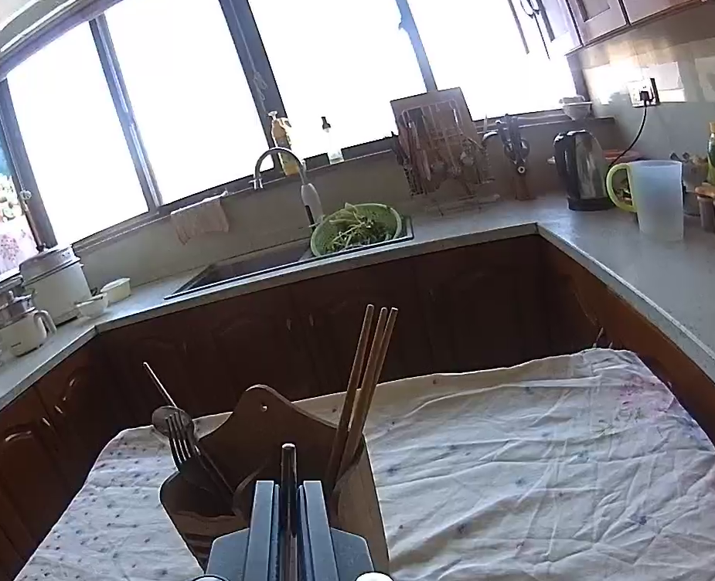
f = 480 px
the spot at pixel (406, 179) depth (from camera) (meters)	1.76
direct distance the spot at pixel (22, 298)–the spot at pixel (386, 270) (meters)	1.23
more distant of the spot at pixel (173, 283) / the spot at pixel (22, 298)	spot at pixel (173, 283)
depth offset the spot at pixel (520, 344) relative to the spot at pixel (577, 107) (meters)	-0.33
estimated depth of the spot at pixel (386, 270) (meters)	1.32
